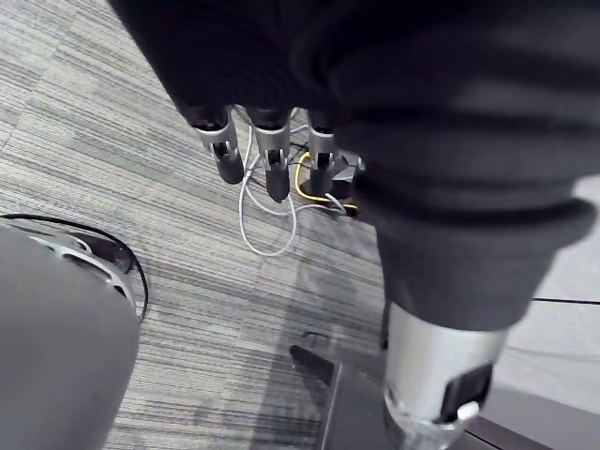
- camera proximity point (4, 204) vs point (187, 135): point (4, 204)
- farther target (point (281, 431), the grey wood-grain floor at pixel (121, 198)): point (281, 431)
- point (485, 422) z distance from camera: 22 centimeters
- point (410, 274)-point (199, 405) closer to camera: point (410, 274)
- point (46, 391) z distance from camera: 11 centimeters
